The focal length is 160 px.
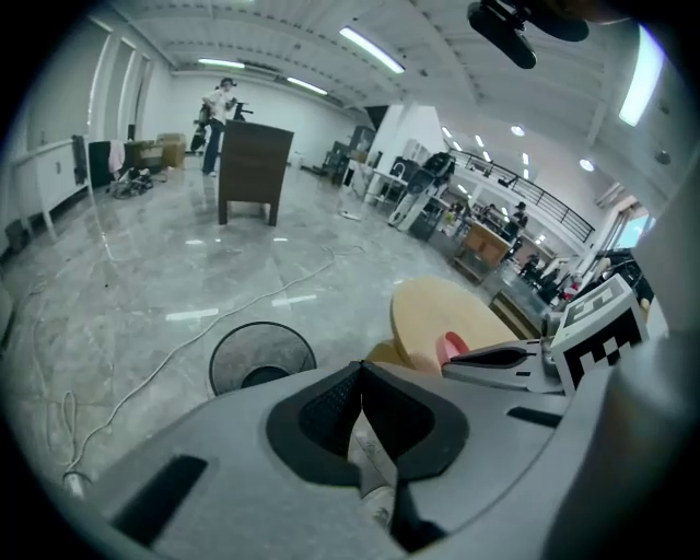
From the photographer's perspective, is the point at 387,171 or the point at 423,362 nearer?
the point at 423,362

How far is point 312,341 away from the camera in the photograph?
2.161 feet

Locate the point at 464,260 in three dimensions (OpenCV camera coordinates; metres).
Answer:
(1.681, -0.302, 2.286)

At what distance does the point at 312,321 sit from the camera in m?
0.736

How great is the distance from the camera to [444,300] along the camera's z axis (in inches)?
16.57

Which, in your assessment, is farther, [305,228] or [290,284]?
[305,228]

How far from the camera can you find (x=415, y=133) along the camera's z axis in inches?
136.02

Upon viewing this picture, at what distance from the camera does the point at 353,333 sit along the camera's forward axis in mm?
776

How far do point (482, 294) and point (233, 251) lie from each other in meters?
2.749

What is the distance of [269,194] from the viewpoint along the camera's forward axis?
1059mm

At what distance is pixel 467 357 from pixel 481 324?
13.07 inches

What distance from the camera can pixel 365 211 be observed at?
9.049 feet

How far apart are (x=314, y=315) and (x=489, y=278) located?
264.1 centimetres

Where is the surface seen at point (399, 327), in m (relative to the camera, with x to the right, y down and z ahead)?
(0.078, 0.084, 0.281)

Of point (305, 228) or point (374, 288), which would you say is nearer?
point (374, 288)

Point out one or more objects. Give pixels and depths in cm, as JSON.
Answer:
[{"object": "bin", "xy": [264, 356], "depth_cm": 53.0}]

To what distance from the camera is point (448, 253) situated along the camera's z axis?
8.288ft

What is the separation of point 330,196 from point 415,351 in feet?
9.974
